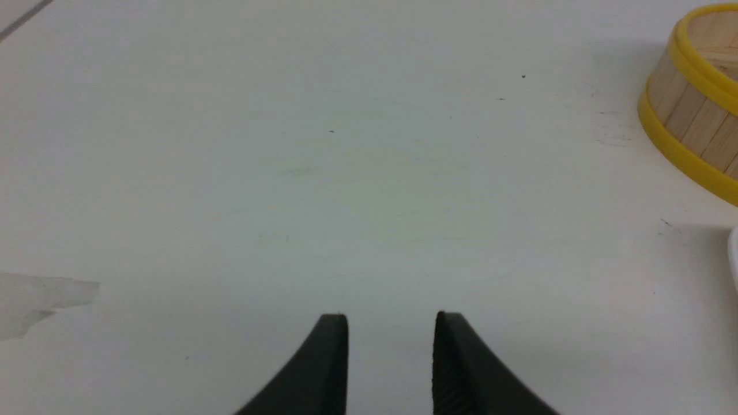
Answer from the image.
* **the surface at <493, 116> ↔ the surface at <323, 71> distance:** 140 mm
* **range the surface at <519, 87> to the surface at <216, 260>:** 287 mm
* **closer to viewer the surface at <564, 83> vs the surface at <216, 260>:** The surface at <216, 260>
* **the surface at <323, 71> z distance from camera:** 421 mm
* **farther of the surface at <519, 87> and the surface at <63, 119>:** The surface at <519, 87>
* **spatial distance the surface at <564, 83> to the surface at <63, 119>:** 381 mm
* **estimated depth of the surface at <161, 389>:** 220 mm
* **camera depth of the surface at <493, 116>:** 395 mm
